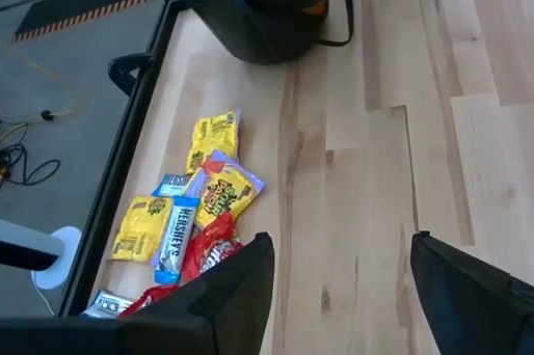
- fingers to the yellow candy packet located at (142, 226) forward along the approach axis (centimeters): 24.7
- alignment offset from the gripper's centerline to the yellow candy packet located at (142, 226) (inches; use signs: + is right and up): -8.1, -4.6
